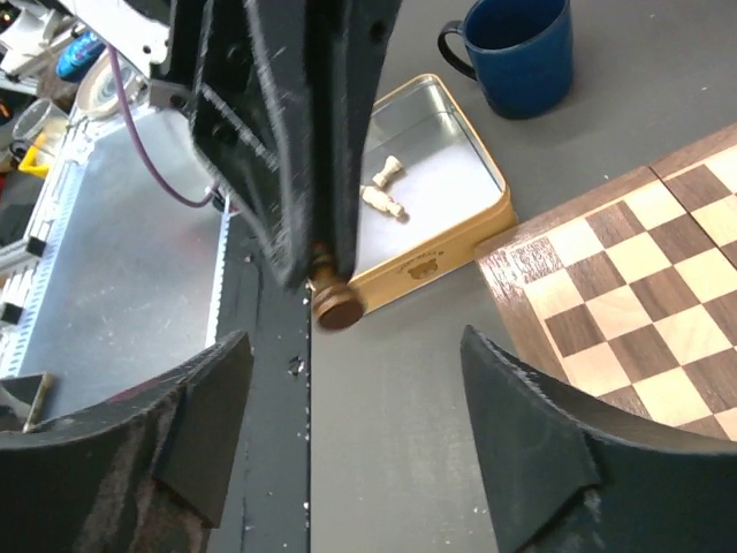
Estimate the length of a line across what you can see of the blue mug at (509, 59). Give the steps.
Actual span: about 12.2 cm
Edge pixels: (445, 59), (572, 59)
Span in the image = 572 - 445 = 127 px
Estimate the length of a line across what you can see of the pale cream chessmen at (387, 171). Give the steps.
Actual span: about 3.4 cm
Edge pixels: (375, 184), (399, 160)
Span in the image = sqrt((399 - 375)^2 + (184 - 160)^2) = 34 px
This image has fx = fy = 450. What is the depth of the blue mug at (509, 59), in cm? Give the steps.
Distance from the camera = focal length * actual span / span in the image = 450 * 12.2 / 127 = 43.2 cm
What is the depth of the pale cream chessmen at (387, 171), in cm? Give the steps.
Distance from the camera = focal length * actual span / span in the image = 450 * 3.4 / 34 = 45.0 cm
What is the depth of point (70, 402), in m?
0.55
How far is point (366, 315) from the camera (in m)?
0.42
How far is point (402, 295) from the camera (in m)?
0.41
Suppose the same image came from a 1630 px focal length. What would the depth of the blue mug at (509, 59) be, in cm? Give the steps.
Distance from the camera = focal length * actual span / span in the image = 1630 * 12.2 / 127 = 156.6 cm
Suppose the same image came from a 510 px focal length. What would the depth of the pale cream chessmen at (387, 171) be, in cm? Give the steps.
Distance from the camera = focal length * actual span / span in the image = 510 * 3.4 / 34 = 51.0 cm
